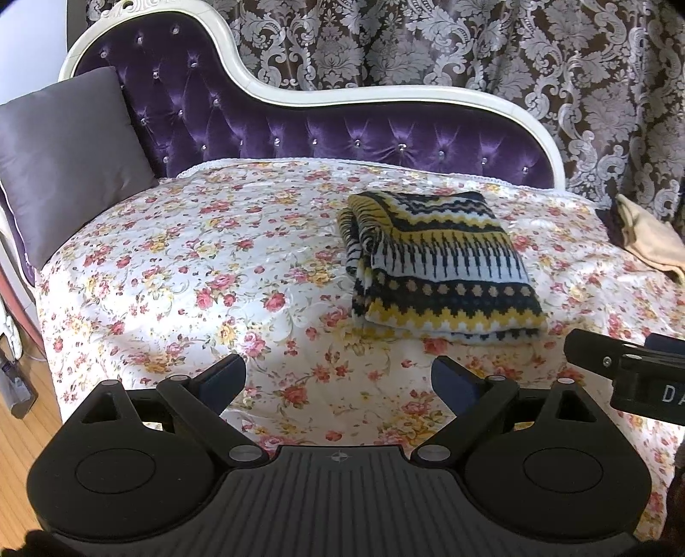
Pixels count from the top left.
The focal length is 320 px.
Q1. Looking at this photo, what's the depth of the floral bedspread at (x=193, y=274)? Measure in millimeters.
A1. 354mm

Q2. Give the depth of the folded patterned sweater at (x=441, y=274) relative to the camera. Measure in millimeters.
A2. 295mm

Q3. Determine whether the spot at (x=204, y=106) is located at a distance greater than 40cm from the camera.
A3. yes

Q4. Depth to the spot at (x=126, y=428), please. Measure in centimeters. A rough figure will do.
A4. 6cm

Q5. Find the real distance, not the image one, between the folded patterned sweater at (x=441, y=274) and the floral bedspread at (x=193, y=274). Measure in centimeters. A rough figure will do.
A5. 28cm

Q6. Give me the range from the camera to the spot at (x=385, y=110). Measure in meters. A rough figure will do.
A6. 0.59m

